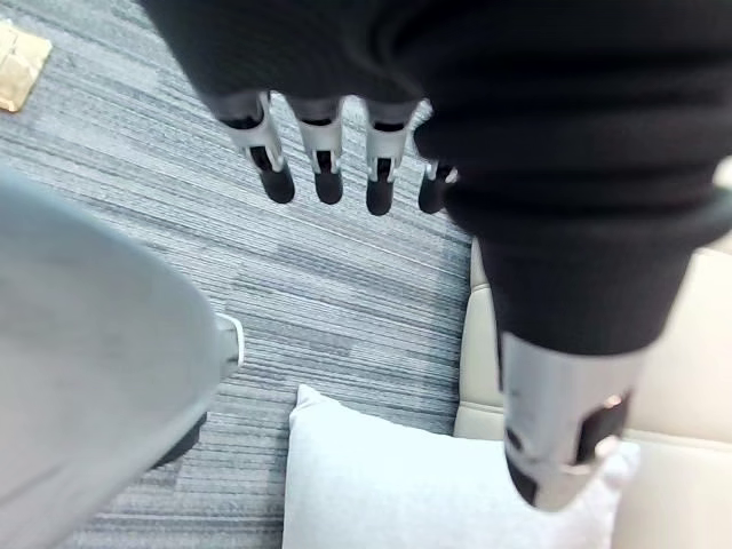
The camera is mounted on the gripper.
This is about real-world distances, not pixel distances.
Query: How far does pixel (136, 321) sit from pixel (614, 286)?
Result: 18.2 centimeters
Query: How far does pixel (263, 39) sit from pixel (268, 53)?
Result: 0.3 centimeters
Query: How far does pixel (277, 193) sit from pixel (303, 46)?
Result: 10.7 centimeters
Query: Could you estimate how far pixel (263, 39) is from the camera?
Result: 6.2 centimeters
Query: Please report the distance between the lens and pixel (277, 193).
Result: 16.3 centimeters
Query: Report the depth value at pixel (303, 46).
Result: 6.1 centimeters
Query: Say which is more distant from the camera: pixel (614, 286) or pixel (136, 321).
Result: pixel (136, 321)
